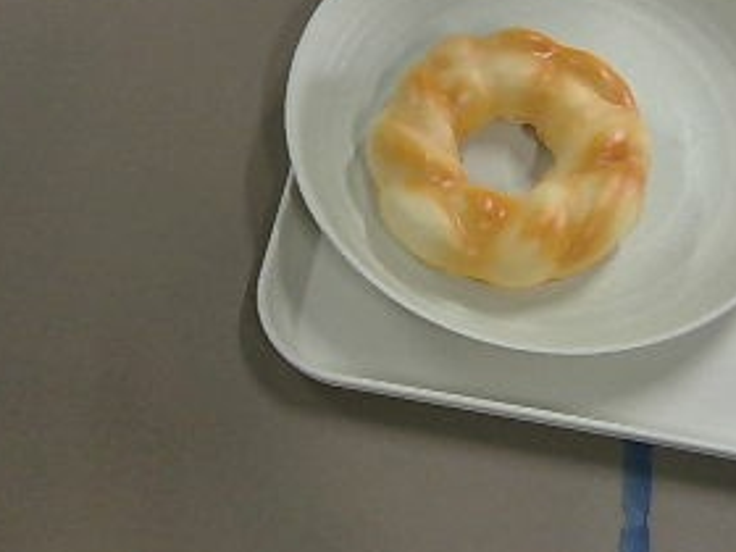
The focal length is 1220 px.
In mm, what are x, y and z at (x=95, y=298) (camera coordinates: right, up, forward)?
(-97, -8, 445)

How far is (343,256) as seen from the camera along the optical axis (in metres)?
0.419

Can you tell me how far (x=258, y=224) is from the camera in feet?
1.502

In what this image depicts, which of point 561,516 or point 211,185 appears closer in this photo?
point 561,516

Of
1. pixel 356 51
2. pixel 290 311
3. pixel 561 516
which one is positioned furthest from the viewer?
pixel 356 51

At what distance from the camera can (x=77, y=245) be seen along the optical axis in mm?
454

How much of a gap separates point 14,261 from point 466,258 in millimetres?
165

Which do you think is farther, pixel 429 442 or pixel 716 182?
pixel 716 182

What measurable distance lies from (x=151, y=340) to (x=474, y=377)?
0.114 metres

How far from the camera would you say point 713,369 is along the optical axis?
1.416 ft

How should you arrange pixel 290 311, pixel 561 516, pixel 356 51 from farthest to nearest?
pixel 356 51, pixel 290 311, pixel 561 516

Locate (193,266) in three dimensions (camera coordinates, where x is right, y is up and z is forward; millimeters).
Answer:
(-64, 4, 451)

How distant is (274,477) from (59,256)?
0.380 ft

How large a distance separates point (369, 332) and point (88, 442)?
10.2 centimetres

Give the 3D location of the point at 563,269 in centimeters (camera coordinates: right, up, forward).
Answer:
(6.8, 0.2, 42.5)

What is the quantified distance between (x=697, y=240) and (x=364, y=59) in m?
0.146

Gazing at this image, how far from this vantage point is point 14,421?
0.426 m

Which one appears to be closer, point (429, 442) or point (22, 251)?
point (429, 442)

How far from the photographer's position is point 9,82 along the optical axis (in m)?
0.485

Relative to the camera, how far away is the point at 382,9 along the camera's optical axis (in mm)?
481

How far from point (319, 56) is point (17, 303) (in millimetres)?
142

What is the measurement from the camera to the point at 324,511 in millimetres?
412

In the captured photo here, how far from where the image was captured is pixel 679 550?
1.334 ft
